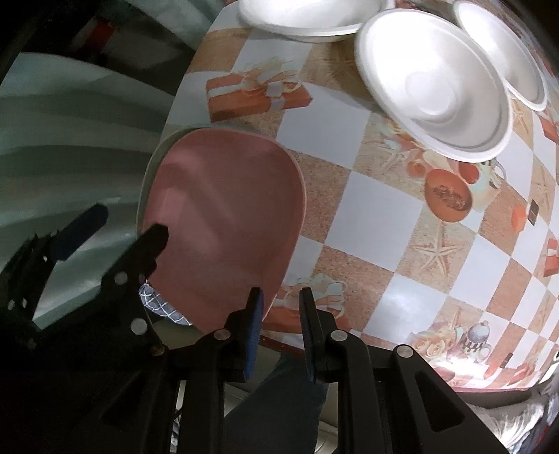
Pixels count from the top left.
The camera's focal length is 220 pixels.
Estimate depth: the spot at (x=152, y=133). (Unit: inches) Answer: Around 18.5 in.
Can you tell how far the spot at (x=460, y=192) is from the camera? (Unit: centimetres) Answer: Around 12.9 cm.
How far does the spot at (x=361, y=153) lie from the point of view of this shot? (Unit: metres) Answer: Around 0.145 m.
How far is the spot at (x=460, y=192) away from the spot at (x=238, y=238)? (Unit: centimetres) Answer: Around 19.2 cm.
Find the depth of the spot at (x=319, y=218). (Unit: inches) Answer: Around 6.4 in.
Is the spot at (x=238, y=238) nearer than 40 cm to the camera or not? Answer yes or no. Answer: Yes.
